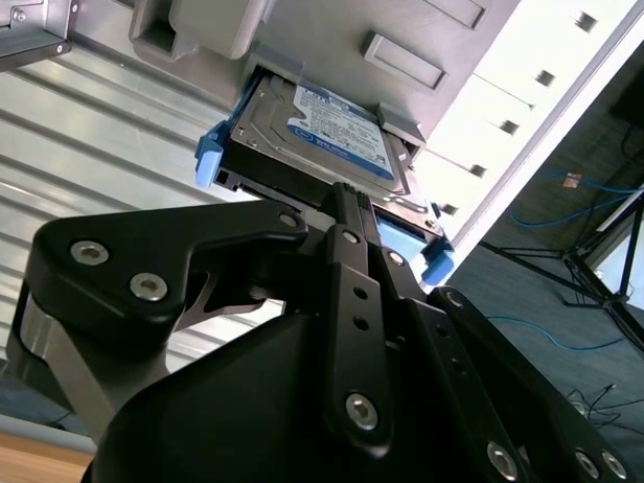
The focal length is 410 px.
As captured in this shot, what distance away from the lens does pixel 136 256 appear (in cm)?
7.8

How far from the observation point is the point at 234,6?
142 millimetres

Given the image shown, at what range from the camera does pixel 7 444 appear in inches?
29.80

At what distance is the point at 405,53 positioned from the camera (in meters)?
0.271

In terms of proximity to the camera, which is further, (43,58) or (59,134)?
(59,134)

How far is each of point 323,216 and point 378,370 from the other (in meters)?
0.071

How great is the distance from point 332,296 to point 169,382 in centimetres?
3.7

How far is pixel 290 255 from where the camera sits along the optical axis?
0.108 m

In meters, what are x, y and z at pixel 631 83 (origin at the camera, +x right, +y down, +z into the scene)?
(0.808, -0.413, 1.073)

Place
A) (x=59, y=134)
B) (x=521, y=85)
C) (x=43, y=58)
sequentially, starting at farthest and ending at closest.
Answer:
(x=59, y=134), (x=521, y=85), (x=43, y=58)

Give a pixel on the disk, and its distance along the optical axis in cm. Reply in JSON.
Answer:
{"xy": [327, 134], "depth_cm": 21.0}

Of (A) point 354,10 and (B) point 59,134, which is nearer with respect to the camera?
(A) point 354,10

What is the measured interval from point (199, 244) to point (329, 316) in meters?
0.032

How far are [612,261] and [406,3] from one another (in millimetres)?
1258

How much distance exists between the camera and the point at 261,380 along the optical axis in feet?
0.230

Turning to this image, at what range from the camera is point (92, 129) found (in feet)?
1.033

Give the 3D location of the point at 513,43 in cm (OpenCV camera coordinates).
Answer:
(13.2, -13.6, 28.1)

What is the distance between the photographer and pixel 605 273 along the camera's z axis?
1237 millimetres
